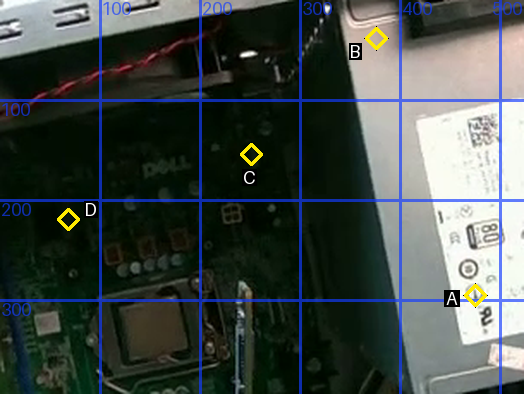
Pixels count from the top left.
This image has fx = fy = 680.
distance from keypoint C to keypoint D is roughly 105 mm
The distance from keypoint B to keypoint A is 92 mm.
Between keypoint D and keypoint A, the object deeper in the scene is keypoint D.
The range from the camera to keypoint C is 371 mm.
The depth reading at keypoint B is 235 mm.
